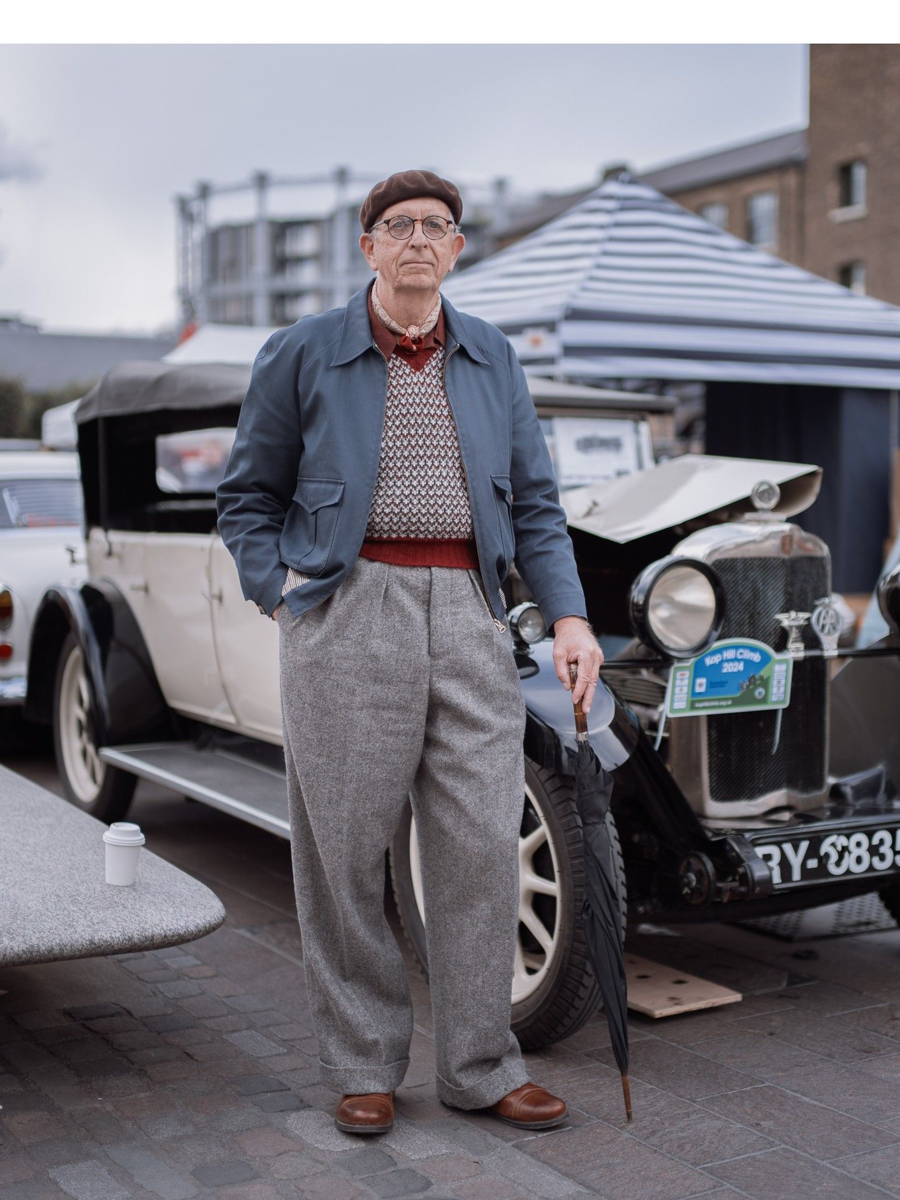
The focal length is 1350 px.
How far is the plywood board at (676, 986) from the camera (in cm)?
369.7
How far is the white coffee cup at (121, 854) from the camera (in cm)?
317.6
